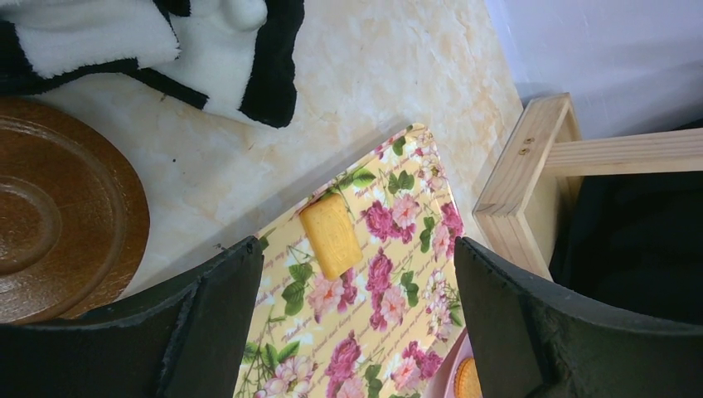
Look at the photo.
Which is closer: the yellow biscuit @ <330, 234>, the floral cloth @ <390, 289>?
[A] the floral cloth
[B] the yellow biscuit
B
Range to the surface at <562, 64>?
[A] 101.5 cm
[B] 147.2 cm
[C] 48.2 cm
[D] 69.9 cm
C
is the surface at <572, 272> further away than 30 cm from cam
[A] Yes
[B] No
A
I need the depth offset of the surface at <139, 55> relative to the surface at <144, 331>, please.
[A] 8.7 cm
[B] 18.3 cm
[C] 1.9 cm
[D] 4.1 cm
A
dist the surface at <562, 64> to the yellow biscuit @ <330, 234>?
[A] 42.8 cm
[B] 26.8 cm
A
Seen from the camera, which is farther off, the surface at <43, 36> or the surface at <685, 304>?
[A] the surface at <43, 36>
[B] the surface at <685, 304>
B
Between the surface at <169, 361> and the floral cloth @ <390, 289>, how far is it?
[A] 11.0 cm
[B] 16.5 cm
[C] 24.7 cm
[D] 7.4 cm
C
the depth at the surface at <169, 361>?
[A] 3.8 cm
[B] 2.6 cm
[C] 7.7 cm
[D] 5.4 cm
C
